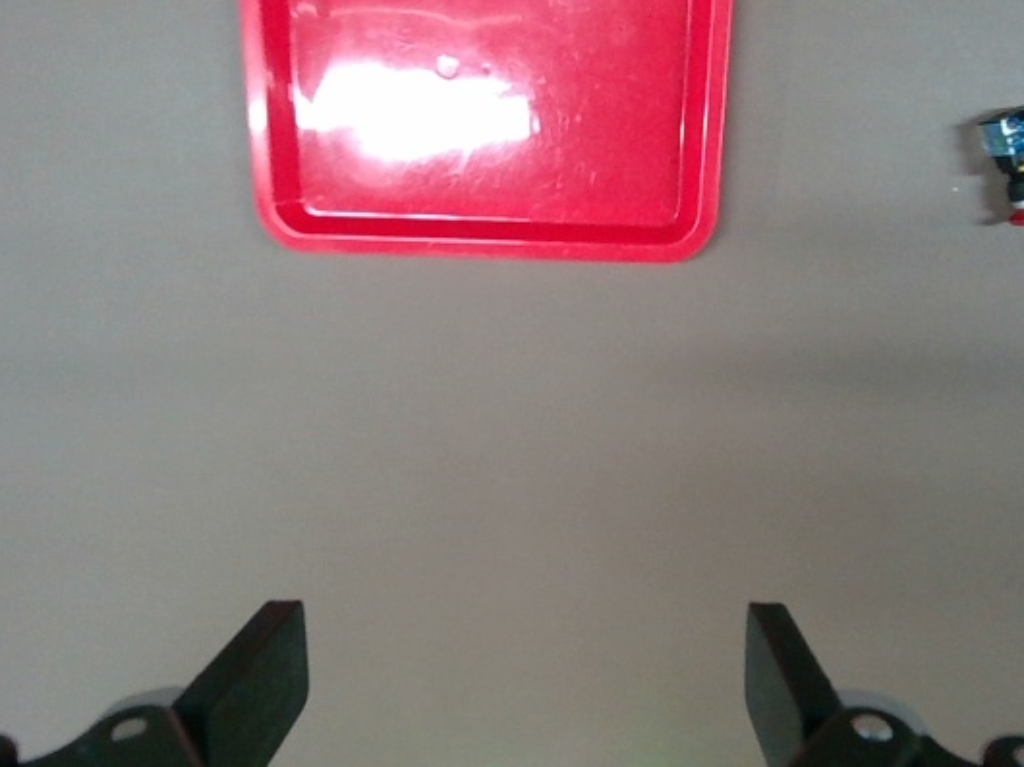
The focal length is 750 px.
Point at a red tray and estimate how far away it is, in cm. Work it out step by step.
Position in the image: (487, 76)
Edge pixels: (248, 77), (725, 77)
Apparent size = 725 - 248 = 477 px
True size ≈ 32.9 cm
Depth = focal length · true size / apparent size = 750 · 32.9 / 477 = 51.7 cm
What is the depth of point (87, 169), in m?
0.565
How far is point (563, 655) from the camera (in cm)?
65.4
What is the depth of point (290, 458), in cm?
61.9
